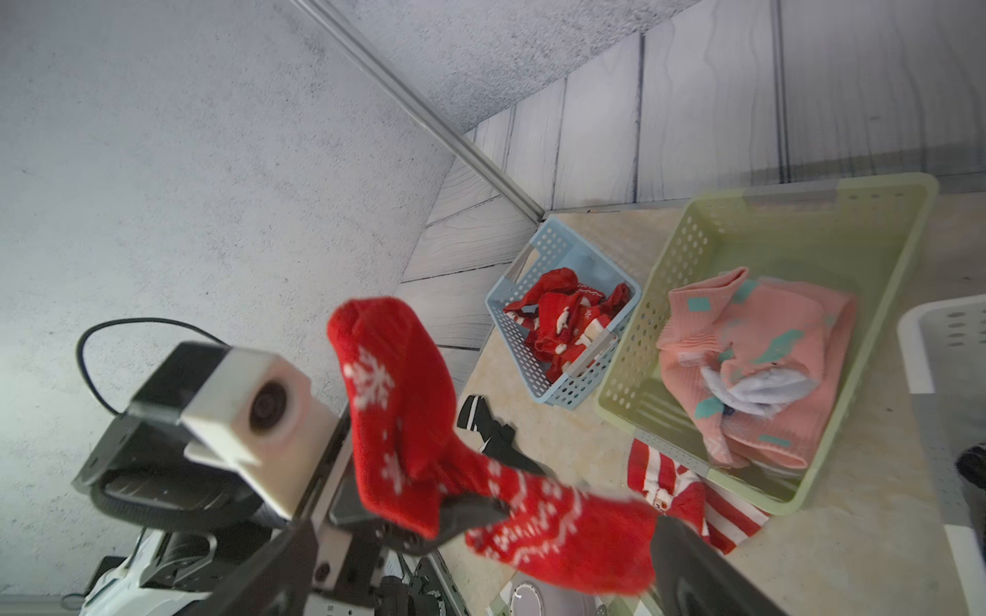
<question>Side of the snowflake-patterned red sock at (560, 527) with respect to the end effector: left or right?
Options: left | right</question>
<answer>right</answer>
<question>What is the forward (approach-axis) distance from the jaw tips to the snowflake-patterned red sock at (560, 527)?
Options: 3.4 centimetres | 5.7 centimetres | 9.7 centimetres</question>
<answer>3.4 centimetres</answer>
